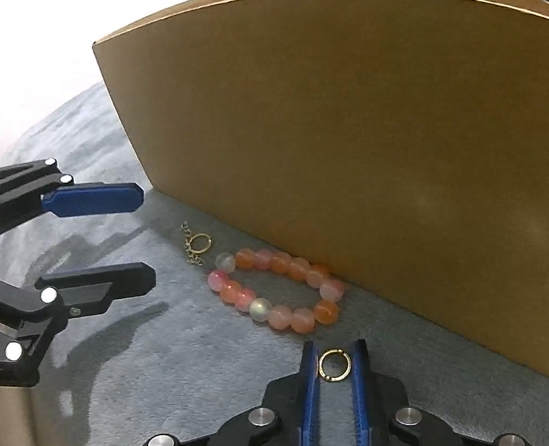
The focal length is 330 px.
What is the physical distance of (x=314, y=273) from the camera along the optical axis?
13.5 cm

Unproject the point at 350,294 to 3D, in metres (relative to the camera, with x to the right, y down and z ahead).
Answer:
(0.030, 0.029, 0.128)

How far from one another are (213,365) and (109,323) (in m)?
0.065

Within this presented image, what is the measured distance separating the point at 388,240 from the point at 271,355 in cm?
6.1

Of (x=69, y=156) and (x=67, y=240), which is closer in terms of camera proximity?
(x=67, y=240)

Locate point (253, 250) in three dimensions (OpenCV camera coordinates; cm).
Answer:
(-1.0, 1.3, 15.7)

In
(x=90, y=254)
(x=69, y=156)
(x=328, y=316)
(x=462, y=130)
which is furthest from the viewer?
(x=69, y=156)

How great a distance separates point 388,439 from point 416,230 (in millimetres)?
55

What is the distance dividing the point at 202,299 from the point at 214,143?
0.068m

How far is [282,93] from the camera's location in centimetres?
8.1

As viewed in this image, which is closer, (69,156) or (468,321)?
(468,321)

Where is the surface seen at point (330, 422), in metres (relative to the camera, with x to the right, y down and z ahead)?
(0.016, 0.065, 0.094)

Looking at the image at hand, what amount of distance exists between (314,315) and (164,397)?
6.9cm

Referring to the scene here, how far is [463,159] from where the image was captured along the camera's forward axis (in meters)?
0.059

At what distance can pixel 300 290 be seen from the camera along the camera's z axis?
136 mm

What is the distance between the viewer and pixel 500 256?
0.067 metres

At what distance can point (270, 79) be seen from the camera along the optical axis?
81mm

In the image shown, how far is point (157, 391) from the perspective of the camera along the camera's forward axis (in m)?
0.115

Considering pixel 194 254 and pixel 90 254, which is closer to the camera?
pixel 194 254

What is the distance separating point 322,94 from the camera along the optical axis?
0.073 m

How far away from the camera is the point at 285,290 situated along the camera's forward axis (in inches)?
5.44

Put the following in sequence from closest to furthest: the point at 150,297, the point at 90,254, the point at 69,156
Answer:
the point at 150,297 → the point at 90,254 → the point at 69,156

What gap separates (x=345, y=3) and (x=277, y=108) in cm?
3.8
